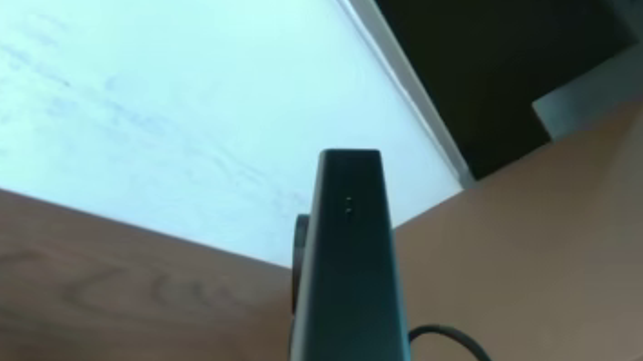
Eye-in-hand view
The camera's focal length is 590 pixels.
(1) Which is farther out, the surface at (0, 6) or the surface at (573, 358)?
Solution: The surface at (573, 358)
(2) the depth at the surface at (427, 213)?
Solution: Approximately 1199mm
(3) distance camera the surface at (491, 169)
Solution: Approximately 1166mm
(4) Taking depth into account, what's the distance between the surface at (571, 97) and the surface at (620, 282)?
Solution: Approximately 374mm
